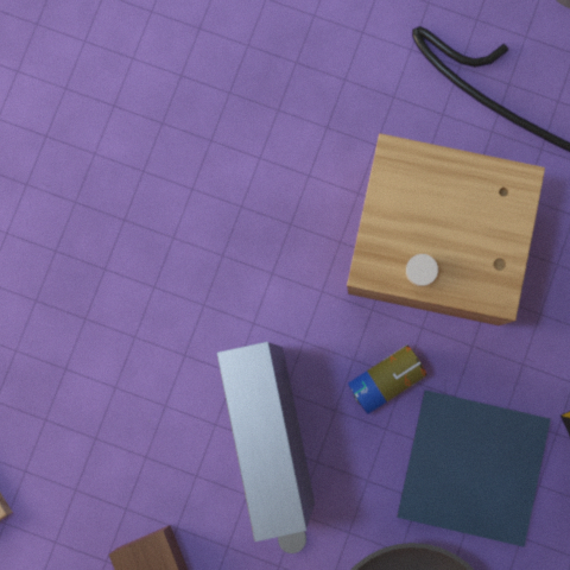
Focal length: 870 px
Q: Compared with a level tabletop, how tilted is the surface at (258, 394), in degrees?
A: ~0°
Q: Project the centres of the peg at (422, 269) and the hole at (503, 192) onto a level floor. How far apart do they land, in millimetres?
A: ~74 millimeters
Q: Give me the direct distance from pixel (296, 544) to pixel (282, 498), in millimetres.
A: ~114 millimeters
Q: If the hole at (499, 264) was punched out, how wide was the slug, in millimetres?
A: ~8 millimeters
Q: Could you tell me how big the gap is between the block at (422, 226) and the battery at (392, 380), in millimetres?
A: ~27 millimeters
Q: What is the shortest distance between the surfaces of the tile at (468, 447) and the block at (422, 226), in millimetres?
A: ~55 millimeters
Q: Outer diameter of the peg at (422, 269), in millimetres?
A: ~20 millimeters
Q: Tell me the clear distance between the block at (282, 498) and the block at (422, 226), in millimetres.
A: ~60 millimeters
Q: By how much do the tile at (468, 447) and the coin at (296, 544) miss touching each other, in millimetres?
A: ~65 millimeters
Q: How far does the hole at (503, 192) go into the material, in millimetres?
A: ~7 millimeters
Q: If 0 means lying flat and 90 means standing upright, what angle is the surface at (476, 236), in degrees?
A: ~0°
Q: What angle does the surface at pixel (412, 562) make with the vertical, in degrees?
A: ~48°
